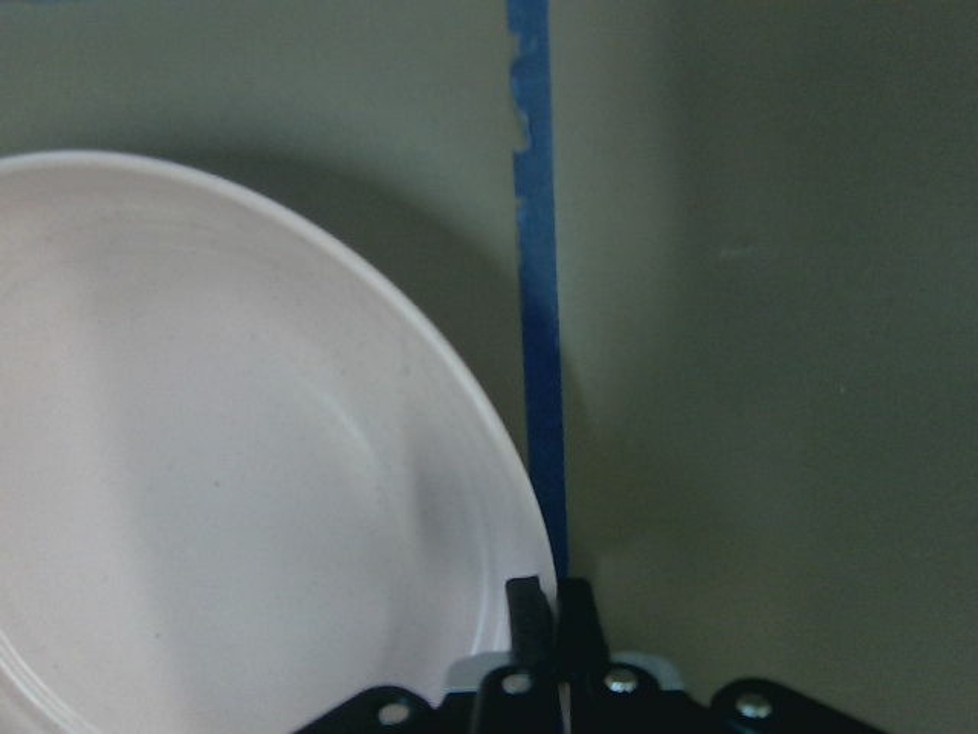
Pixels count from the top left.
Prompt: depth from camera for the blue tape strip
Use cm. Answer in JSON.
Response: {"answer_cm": 17.7}

